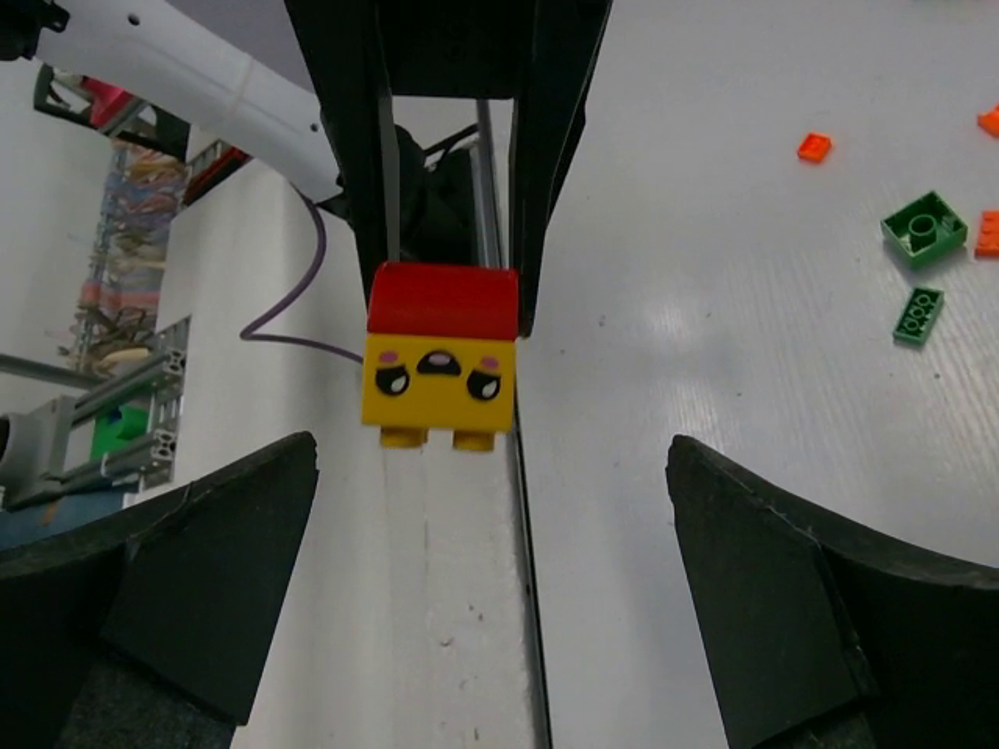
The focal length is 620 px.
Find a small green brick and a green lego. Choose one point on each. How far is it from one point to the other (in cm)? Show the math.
Small green brick: pixel (921, 312), depth: about 35.5 cm
Green lego: pixel (924, 230), depth: about 36.4 cm
Difference across the image: about 5.1 cm
Depth difference = 36.4 - 35.5 = 0.9 cm
Total distance = sqrt(difference across the image^2 + depth difference^2) = sqrt(5.1^2 + 0.9^2) = 5.2 cm
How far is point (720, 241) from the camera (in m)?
0.446
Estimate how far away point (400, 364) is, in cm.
12.9
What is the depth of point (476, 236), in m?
0.576
